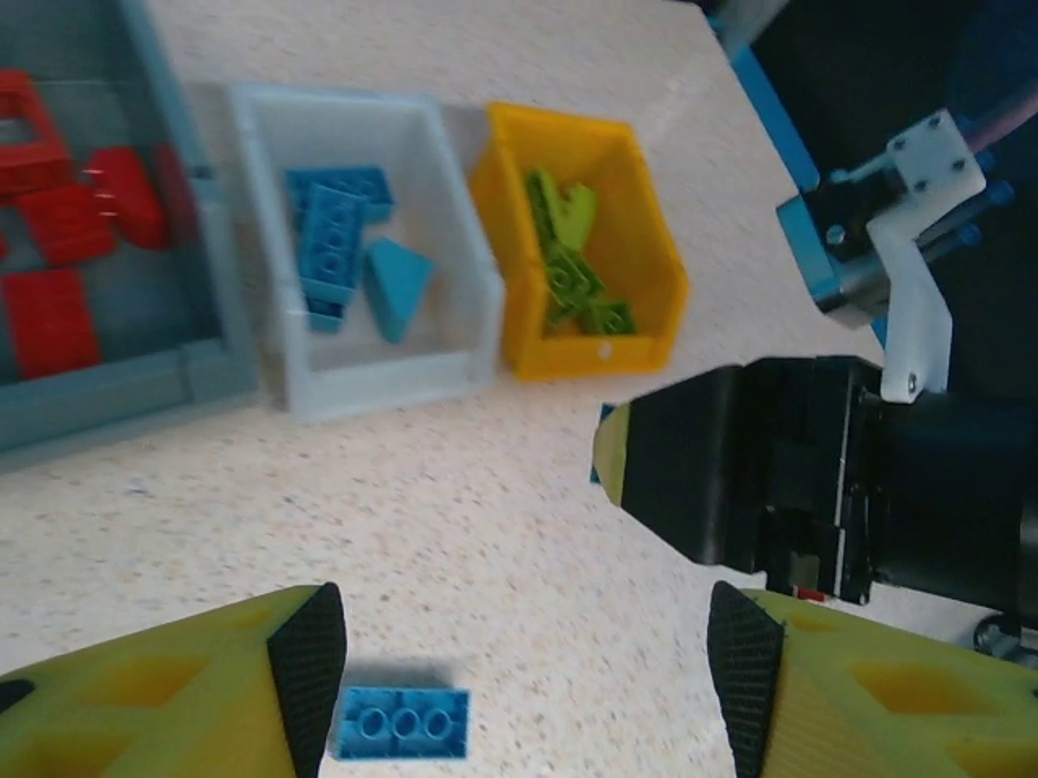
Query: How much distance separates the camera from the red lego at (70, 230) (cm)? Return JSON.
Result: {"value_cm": 32.4}
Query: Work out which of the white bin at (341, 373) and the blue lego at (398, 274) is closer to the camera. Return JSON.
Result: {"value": "white bin"}
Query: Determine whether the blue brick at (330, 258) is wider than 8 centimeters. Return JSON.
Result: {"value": false}
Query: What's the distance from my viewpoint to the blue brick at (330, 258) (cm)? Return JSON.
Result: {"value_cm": 35.1}
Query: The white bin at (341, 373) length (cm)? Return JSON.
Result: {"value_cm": 18.4}
